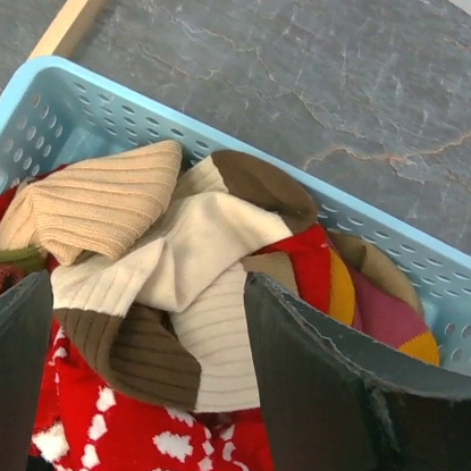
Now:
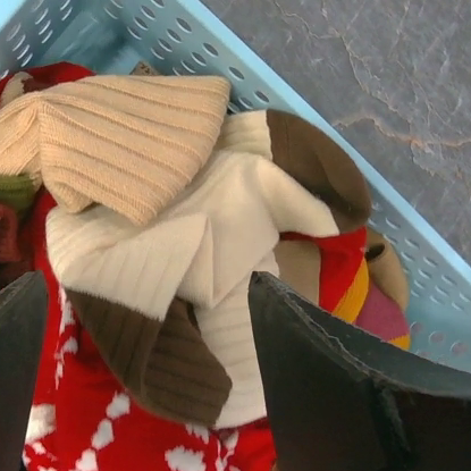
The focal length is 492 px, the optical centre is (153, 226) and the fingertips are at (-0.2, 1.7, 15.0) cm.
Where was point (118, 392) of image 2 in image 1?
[102, 386]
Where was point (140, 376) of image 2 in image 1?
[108, 362]
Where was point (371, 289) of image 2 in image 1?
[365, 289]
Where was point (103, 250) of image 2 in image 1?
[84, 280]
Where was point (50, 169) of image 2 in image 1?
[42, 232]
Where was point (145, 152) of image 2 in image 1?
[112, 205]
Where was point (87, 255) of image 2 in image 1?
[71, 286]
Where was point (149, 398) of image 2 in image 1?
[123, 384]
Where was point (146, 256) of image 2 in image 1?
[113, 277]
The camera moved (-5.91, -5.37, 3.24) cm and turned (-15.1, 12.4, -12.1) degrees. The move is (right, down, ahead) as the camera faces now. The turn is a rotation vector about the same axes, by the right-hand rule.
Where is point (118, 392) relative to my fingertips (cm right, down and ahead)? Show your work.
Same point in image 1: (102, 386)
Lens distortion: small
Without the rotation = (102, 386) rotated by (15.1, -12.4, 12.1) degrees = (-24, 231)
Disparity in y = 231 - 392 = -161 px
Pixels from centre = 231 - 226 = 5 px
Depth = (focal length × move down - pixels from centre × move ahead) / disparity = (492 × (-5.37) - 5 × 3.24) / (-161) = (-2642.04 - 16.2) / (-161) = -2658.24 / (-161) = 16.5 cm
Right of the camera = (x - centre x) × depth / focal length = (118 - 153) × 16.5 / 492 = -1.2 cm
Down from the camera = (y - centre y) × depth / focal length = (392 - 226) × 16.5 / 492 = 5.6 cm
From the fingertips = (right, down, depth) - fingertips = (-1.2, 5.6, 16.5) - (-0.2, 1.7, 15.0) = (-1.0, 3.9, 1.5) cm
Between the fingers? no
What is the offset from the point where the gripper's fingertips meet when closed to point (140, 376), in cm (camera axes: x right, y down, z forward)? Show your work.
Same point in image 1: (108, 362)
Lens distortion: small
Without the rotation = (108, 362) rotated by (15.1, -12.4, 12.1) degrees = (-14, 209)
Disparity in y = 209 - 376 = -167 px
Pixels from centre = 209 - 226 = -17 px
Depth = (focal length × move down - pixels from centre × move ahead) / disparity = (492 × (-5.37) - (-17) × 3.24) / (-167) = (-2642.04 - (-55.08)) / (-167) = -2586.96 / (-167) = 15.5 cm
Right of the camera = (x - centre x) × depth / focal length = (140 - 153) × 15.5 / 492 = -0.4 cm
Down from the camera = (y - centre y) × depth / focal length = (376 - 226) × 15.5 / 492 = 4.7 cm
From the fingertips = (right, down, depth) - fingertips = (-0.4, 4.7, 15.5) - (-0.2, 1.7, 15.0) = (-0.2, 3.0, 0.5) cm
Between the fingers? no
